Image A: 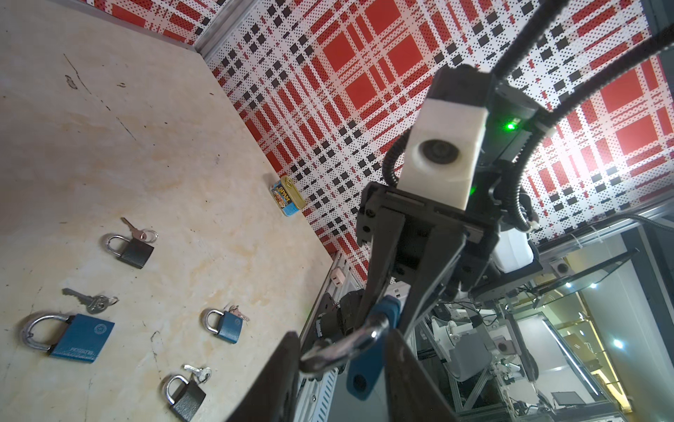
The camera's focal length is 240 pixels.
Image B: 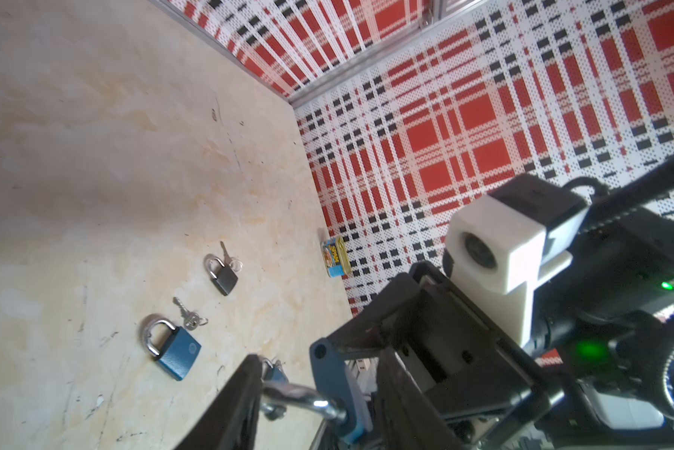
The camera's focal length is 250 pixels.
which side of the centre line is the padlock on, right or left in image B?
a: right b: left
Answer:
b: left
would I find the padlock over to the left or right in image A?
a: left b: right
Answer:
a: left
